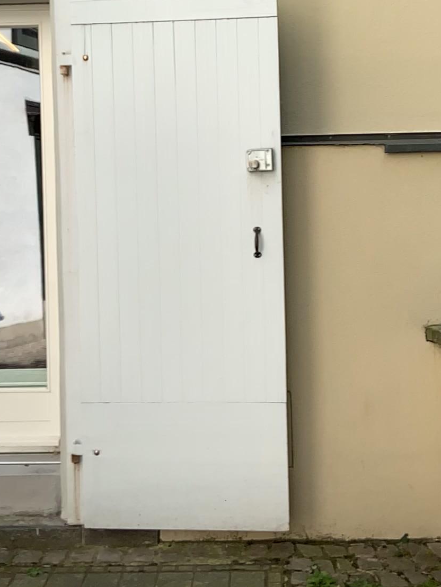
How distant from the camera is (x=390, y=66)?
3276mm

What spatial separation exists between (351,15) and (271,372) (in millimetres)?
1434

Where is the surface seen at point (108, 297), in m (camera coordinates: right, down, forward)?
(-0.42, 0.01, 3.19)

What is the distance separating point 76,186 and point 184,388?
85cm

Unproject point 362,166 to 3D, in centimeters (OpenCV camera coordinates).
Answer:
(55, -49, 322)

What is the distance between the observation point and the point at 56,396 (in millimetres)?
3474

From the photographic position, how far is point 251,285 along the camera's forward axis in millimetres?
3113

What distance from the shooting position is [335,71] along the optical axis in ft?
10.8

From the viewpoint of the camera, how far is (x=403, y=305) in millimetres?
3277

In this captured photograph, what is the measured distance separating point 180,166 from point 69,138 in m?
0.44

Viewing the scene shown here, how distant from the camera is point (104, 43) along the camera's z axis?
10.1ft

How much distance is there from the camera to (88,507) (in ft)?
10.9

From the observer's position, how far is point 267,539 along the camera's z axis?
327 centimetres

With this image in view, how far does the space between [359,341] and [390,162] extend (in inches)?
27.7

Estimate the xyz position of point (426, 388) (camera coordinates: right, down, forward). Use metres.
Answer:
(0.80, 0.37, 3.32)

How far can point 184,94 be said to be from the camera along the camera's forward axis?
306 cm
